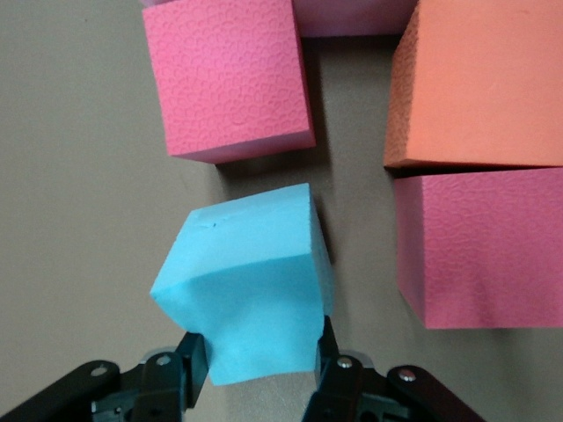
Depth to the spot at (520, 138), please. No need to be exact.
5 inches
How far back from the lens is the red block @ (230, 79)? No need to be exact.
5 inches
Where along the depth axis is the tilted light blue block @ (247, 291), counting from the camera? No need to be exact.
5 inches
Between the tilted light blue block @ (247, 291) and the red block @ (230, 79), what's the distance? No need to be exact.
3 inches
